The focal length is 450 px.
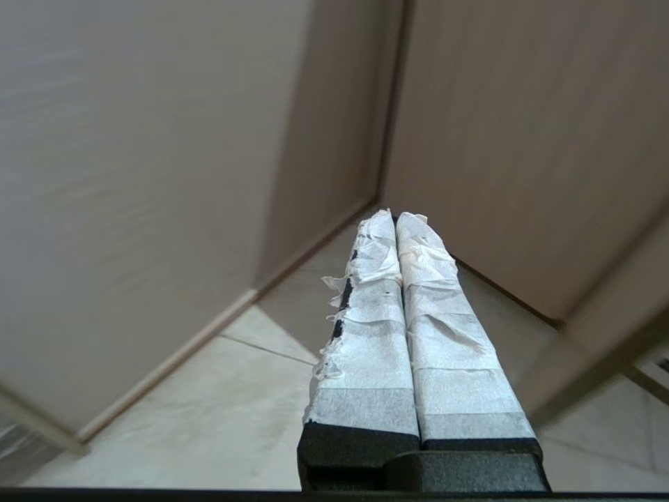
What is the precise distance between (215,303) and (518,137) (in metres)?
0.551

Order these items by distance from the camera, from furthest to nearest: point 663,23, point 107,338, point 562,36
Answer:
point 107,338 → point 562,36 → point 663,23

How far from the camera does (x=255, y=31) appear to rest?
50.1 centimetres

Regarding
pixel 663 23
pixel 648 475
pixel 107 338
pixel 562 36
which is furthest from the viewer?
pixel 648 475

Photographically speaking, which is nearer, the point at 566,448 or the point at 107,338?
the point at 107,338

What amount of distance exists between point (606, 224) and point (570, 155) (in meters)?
0.118

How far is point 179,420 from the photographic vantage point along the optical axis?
29.18 inches

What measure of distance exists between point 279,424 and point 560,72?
2.140 ft

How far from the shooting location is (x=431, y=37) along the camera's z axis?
0.628 m

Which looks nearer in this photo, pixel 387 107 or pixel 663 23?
pixel 663 23

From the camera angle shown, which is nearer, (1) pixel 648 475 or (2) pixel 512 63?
(2) pixel 512 63

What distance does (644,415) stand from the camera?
2.540 feet

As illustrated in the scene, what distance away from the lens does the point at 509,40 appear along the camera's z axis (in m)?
0.555

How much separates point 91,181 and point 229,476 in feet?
1.579

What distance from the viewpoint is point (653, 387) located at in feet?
2.585

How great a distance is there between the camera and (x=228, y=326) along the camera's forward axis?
84.3cm

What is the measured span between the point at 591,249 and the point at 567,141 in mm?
185

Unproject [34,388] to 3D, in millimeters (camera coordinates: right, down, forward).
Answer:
(-365, 167, 561)

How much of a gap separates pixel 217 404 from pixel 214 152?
425 millimetres

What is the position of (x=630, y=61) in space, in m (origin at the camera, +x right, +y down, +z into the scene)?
(0.323, -0.208, 0.479)

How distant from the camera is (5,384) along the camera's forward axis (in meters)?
0.524

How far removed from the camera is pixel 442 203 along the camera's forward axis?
0.839 metres

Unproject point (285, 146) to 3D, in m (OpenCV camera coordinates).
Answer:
(-0.072, -0.153, 0.672)
